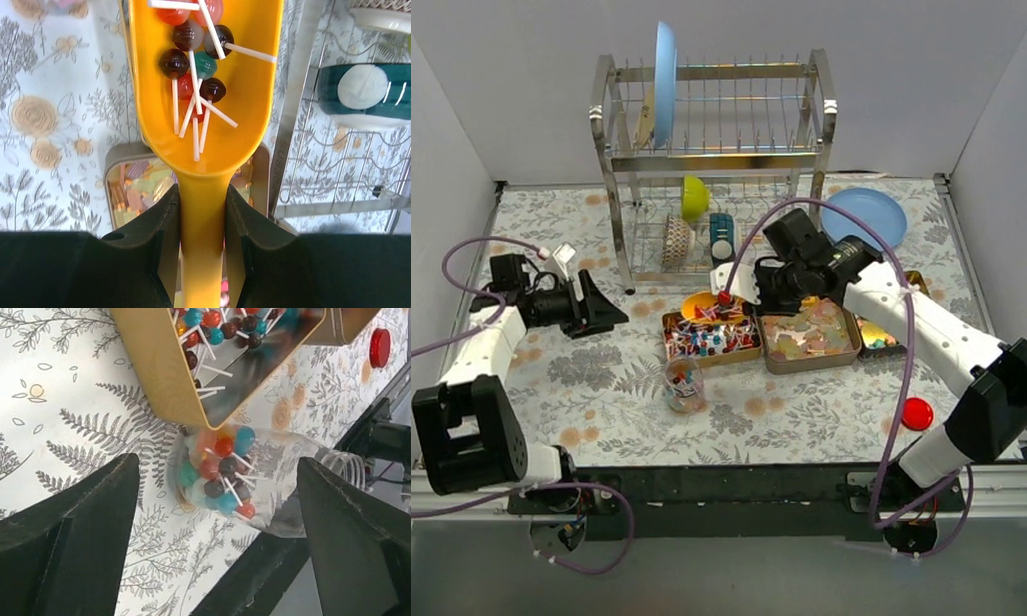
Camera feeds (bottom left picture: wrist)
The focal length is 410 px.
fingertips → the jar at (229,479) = 146 mm
